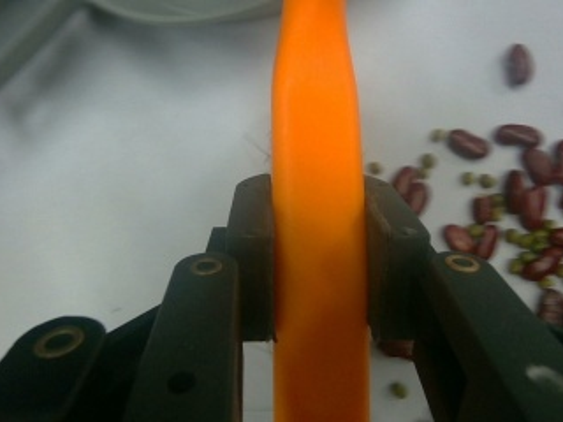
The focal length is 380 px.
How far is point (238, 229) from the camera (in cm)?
7.7
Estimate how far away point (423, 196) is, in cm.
14.6
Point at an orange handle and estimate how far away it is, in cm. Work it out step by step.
Location: (321, 356)
Opposite edges: (275, 211), (363, 210)
Size in the image = sqrt((363 - 275)^2 + (211 - 210)^2) = 88 px
True size: about 1.9 cm
Depth = focal length * true size / size in the image = 380 * 1.9 / 88 = 8.2 cm
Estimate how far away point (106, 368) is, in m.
0.060
